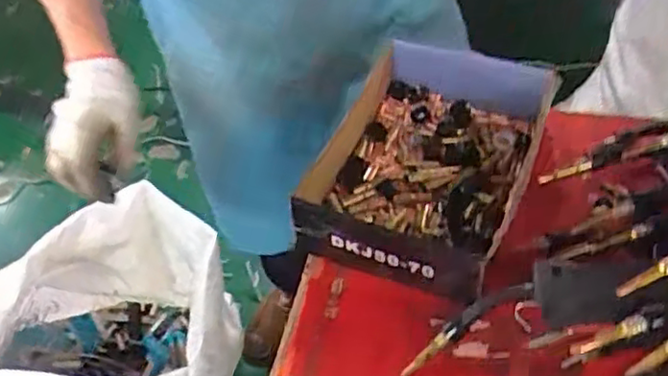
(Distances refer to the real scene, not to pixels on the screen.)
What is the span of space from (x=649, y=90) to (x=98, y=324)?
4.173 ft

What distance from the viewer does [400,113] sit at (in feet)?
2.353

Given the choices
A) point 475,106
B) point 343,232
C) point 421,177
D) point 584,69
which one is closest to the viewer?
point 343,232

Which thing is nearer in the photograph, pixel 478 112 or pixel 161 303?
pixel 478 112

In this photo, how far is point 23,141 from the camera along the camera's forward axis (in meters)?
1.915

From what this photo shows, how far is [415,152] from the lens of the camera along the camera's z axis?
690 millimetres

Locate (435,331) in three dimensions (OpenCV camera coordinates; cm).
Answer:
(8.1, 11.5, 54.1)

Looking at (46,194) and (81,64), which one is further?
(46,194)

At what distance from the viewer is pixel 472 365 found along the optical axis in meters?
0.542

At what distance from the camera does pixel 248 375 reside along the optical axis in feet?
4.456

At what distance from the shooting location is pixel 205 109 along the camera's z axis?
90.8 centimetres

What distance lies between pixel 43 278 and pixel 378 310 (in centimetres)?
85.0

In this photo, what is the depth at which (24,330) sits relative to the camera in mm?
1319

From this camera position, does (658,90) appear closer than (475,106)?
No

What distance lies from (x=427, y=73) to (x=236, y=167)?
0.323 meters

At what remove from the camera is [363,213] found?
2.047 feet

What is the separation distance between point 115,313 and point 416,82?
96.2cm

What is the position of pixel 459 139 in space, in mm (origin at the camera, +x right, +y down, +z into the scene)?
(129, -50, 695)

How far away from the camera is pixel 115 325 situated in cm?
143.2

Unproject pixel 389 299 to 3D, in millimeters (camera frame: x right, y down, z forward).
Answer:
(47, 95, 575)

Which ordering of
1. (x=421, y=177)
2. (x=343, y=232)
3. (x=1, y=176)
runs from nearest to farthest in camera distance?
(x=343, y=232) → (x=421, y=177) → (x=1, y=176)

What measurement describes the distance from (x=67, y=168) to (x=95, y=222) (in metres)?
0.497

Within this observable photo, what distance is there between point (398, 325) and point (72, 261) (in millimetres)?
830
